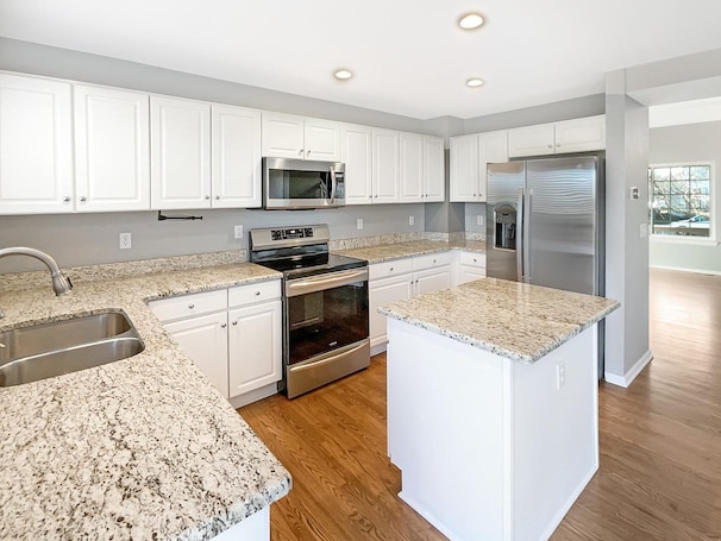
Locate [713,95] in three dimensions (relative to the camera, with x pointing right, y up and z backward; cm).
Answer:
(267, 132, -320)

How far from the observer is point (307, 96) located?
382 cm

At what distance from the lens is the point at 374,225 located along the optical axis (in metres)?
4.58

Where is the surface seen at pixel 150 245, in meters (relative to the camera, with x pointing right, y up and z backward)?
(-1.53, 0.18, -3.07)

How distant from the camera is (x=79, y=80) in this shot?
270cm

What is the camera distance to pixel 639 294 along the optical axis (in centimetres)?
355

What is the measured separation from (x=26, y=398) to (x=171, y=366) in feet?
1.21

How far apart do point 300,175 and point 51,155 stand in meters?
1.63

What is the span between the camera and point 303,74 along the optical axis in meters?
3.19

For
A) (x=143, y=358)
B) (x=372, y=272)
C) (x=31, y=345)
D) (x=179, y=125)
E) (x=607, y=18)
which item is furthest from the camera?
(x=372, y=272)

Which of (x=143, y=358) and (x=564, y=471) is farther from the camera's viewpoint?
(x=564, y=471)

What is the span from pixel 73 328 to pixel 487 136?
158 inches

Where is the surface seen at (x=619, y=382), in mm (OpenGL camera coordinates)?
(2026, -876, -3305)

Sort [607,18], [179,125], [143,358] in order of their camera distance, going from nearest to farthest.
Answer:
[143,358] < [607,18] < [179,125]

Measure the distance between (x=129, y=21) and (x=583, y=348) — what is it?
114 inches

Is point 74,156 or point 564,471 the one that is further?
point 74,156

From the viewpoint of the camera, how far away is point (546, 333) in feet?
5.45

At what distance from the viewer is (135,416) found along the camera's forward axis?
1.04 meters

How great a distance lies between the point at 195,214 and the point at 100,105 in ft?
3.17

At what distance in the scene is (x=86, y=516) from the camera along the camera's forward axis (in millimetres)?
694

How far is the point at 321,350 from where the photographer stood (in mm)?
3300

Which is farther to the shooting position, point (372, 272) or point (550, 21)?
point (372, 272)

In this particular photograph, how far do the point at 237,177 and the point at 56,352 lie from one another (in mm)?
1849
